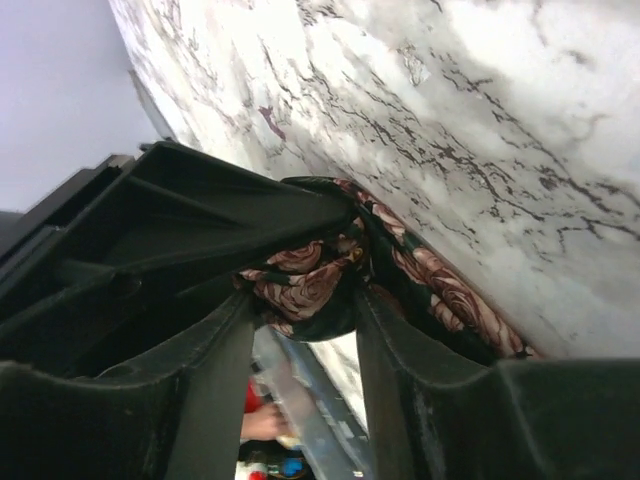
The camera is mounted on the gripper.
Estimate the distance between the camera and pixel column 441, row 175. Don't use digits. Answer: Ten centimetres.
how far between pixel column 441, row 175 and pixel column 585, row 228
Don't use digits. Answer: Four centimetres.
Let me know how far beyond pixel column 383, row 329 pixel column 155, row 236 sits along the viewing direction. Don't use digits. Answer: Three centimetres.
